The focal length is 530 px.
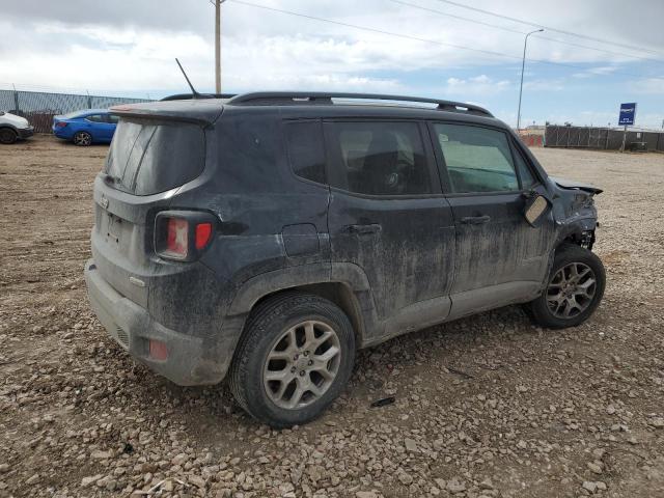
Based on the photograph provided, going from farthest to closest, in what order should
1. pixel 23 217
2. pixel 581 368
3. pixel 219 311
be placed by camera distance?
pixel 23 217 > pixel 581 368 > pixel 219 311

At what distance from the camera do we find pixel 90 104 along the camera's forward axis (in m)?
27.7

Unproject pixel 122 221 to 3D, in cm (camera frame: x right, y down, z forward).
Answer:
(-116, -15, 291)

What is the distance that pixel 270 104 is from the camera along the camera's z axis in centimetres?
296

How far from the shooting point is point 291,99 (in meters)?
3.05

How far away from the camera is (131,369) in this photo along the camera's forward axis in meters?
3.60

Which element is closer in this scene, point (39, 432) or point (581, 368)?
point (39, 432)

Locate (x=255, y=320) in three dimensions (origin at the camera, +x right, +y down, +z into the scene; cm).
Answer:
(-41, 38, 282)

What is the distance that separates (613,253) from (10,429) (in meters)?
7.18

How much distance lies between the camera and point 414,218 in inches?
130

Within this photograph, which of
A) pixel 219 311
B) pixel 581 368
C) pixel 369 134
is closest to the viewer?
pixel 219 311

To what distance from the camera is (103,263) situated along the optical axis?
313cm

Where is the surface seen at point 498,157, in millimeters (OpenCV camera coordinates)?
(1268, -699, 3998)

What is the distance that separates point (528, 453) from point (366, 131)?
6.86ft

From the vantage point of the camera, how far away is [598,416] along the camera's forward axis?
131 inches

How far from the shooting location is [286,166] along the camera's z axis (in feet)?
9.43

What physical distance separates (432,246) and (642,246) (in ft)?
18.9

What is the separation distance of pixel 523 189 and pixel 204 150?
2509mm

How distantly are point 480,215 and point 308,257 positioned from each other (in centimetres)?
143

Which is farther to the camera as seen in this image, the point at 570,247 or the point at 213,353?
the point at 570,247

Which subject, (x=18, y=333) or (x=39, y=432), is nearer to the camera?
(x=39, y=432)

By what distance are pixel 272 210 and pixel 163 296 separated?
702 millimetres

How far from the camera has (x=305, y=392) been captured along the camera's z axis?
3090 millimetres
